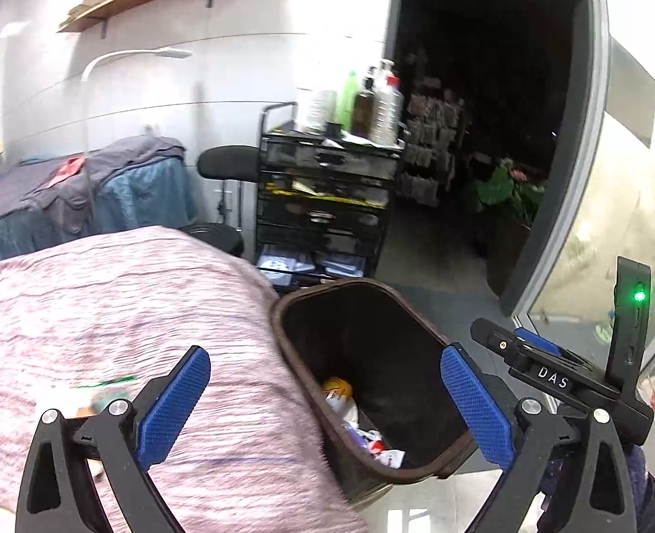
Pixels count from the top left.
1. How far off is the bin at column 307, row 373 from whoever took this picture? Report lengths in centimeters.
About 30.4 centimeters
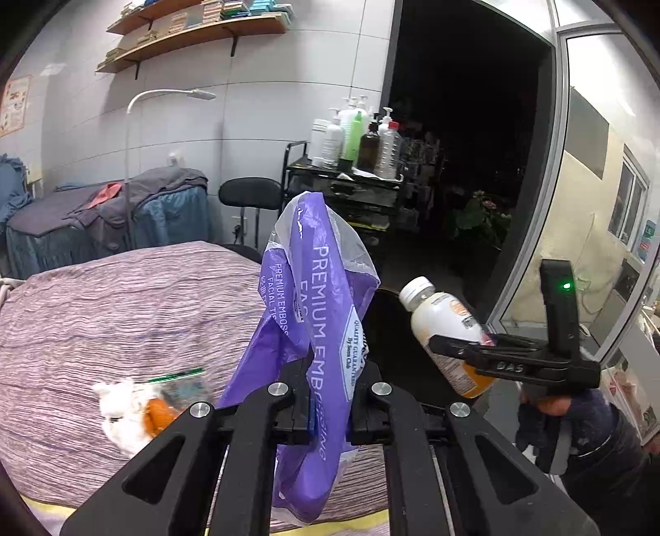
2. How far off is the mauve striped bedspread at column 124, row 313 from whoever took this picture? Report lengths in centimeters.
About 24.9 centimeters
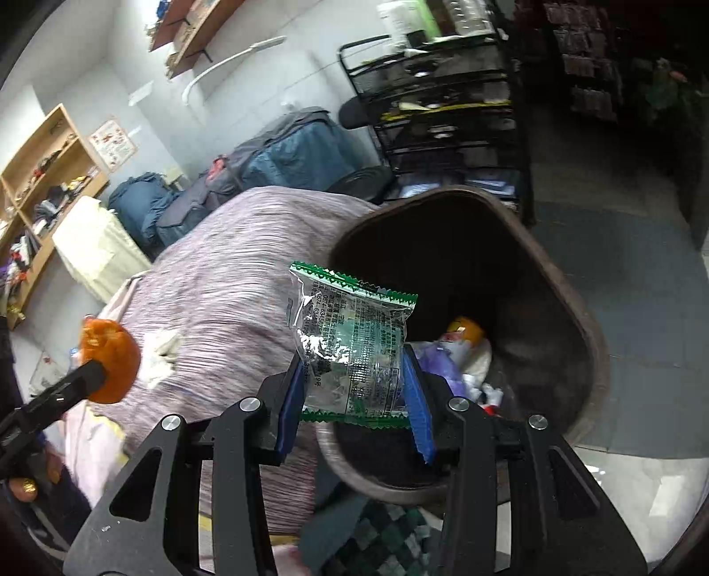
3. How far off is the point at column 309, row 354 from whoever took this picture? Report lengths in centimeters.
About 11.2 centimeters
